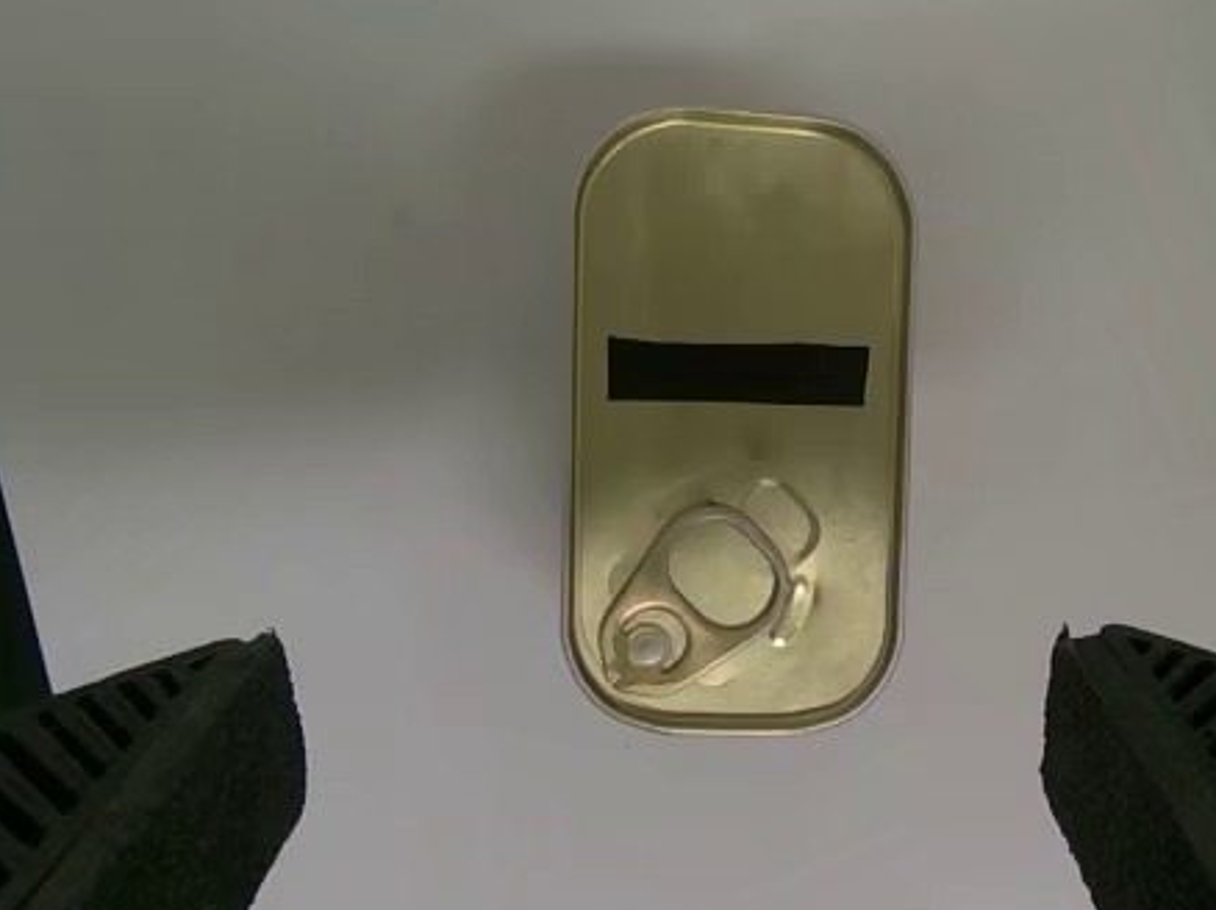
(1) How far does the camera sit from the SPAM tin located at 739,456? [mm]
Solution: 180 mm
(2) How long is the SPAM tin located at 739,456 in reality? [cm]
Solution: 10.0 cm
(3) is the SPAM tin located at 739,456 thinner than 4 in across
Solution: yep
